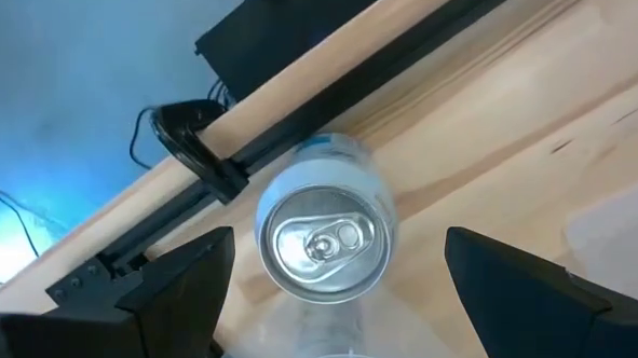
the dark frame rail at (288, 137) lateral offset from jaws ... 27 mm to the left
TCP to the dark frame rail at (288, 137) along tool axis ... 134 mm
